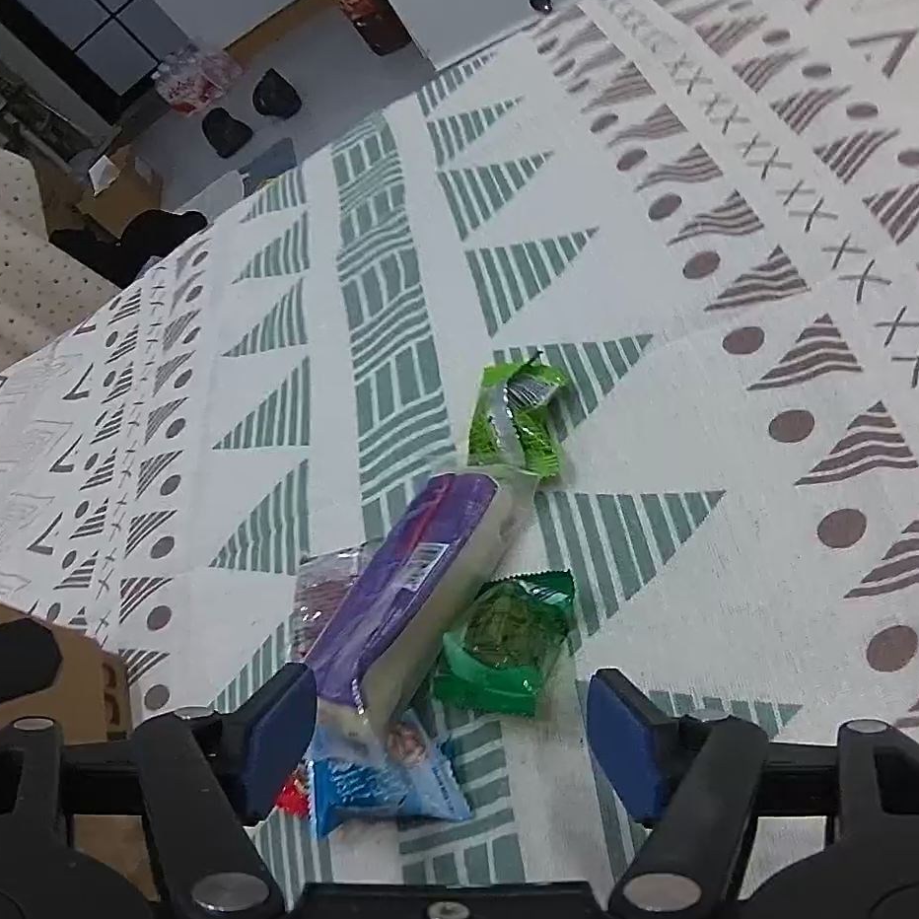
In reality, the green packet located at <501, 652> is 0.037 m wide.
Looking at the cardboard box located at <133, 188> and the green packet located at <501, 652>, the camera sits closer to the green packet.
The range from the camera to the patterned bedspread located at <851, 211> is 0.270 m.
